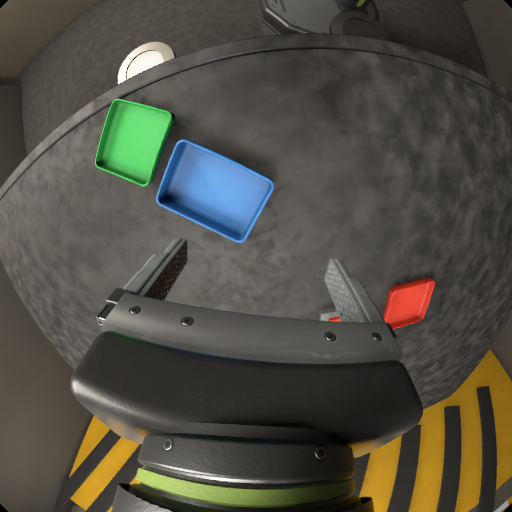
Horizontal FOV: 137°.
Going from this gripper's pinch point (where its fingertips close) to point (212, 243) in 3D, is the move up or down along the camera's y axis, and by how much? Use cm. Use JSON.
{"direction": "up", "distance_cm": 2.1}

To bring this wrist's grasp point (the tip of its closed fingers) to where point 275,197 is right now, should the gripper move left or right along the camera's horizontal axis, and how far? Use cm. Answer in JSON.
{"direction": "right", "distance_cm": 2.4}

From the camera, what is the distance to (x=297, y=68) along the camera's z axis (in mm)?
192

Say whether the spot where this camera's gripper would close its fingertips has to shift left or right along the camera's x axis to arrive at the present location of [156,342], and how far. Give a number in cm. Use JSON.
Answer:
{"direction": "left", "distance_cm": 3.3}

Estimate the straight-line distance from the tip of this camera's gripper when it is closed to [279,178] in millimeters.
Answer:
144

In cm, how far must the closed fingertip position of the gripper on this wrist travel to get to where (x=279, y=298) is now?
19.8

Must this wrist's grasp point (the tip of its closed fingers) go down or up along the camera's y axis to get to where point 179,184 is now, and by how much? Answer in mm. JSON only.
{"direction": "up", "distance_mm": 99}

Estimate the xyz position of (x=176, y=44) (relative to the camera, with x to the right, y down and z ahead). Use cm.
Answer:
(-40.4, -107.5, 65.6)

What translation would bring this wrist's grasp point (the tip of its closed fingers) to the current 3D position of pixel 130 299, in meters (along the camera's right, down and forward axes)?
(-0.050, 0.014, -0.092)

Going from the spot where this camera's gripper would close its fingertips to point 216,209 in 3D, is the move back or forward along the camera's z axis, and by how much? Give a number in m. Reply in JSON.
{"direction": "forward", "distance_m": 0.116}

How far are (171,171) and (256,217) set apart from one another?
0.126 m

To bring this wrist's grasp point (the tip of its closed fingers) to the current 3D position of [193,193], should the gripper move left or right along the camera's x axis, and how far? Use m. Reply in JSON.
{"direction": "left", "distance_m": 0.085}

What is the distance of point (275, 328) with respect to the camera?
0.234ft

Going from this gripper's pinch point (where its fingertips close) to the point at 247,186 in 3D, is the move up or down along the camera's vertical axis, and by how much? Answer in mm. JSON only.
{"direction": "up", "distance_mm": 92}

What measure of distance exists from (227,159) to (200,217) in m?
0.087

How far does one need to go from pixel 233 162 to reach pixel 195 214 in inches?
3.51

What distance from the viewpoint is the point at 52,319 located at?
17.29 inches

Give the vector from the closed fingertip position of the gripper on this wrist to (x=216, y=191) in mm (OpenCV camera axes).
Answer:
(-53, -87, 104)

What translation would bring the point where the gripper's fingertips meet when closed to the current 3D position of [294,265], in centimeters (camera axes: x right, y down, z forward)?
(5.6, 1.1, 15.4)

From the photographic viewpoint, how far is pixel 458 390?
81.7cm
